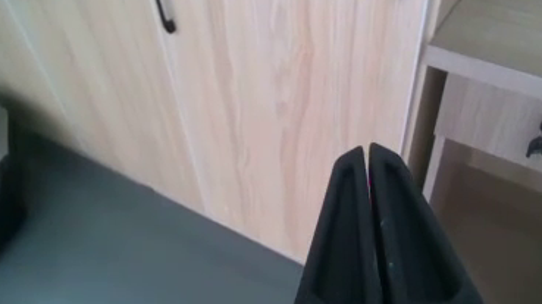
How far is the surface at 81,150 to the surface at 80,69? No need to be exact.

0.32 metres

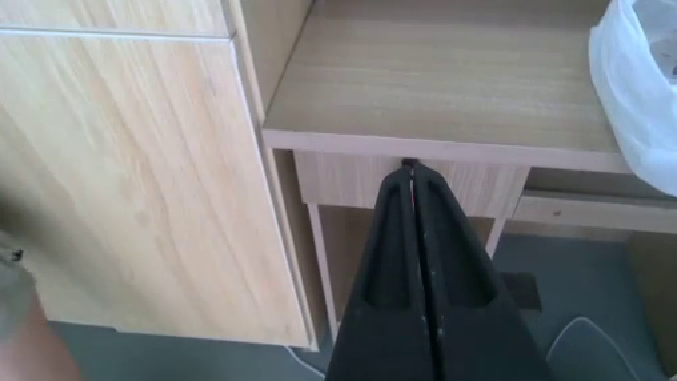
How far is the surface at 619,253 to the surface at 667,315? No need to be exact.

0.23 metres

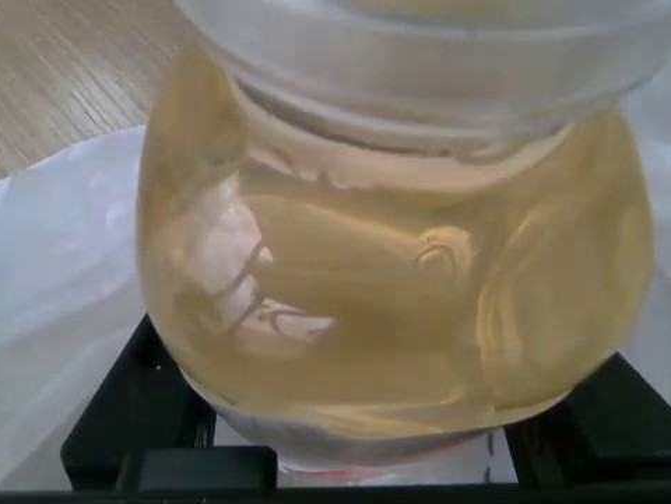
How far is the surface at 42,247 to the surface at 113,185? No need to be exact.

0.04 metres

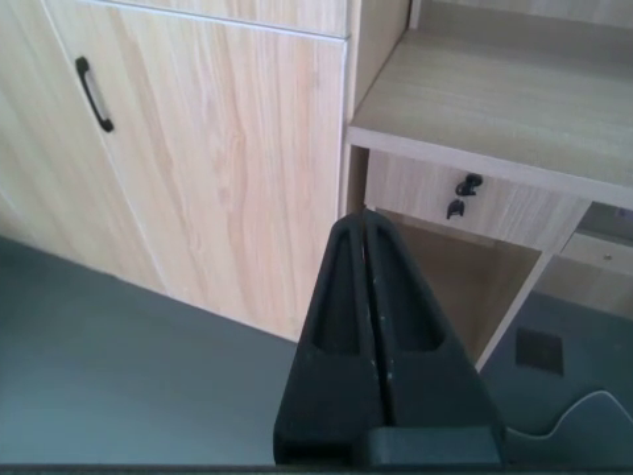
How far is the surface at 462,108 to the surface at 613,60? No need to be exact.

0.32 metres

